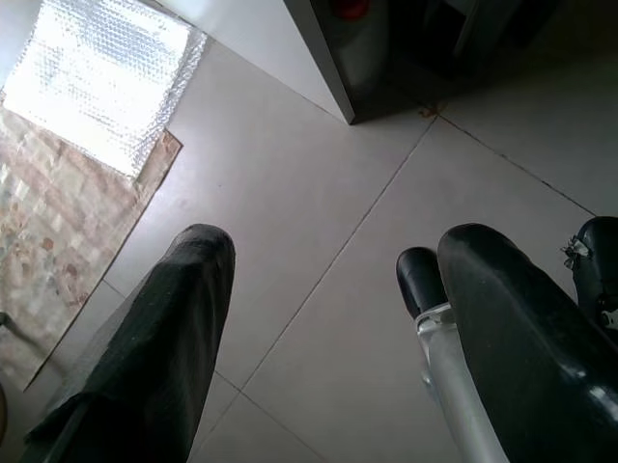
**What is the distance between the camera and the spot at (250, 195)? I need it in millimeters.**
It's 679 mm away.

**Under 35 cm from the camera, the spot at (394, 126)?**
no

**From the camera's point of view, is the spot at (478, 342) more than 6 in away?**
no

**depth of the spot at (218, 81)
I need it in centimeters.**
Around 67.0 cm.

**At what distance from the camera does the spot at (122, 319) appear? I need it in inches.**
About 2.5 in.

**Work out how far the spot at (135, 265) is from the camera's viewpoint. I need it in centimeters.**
73.3 cm.

